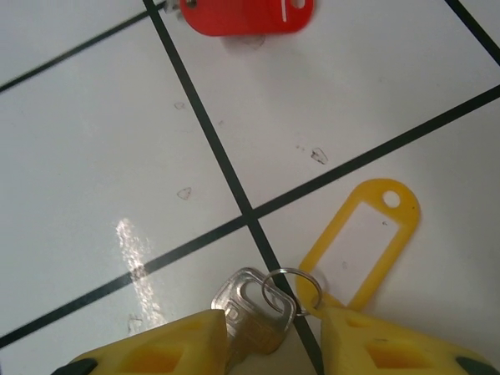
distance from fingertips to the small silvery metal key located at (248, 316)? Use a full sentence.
The gap between the jaw tips and the small silvery metal key located at (248, 316) is about 1.3 centimeters.
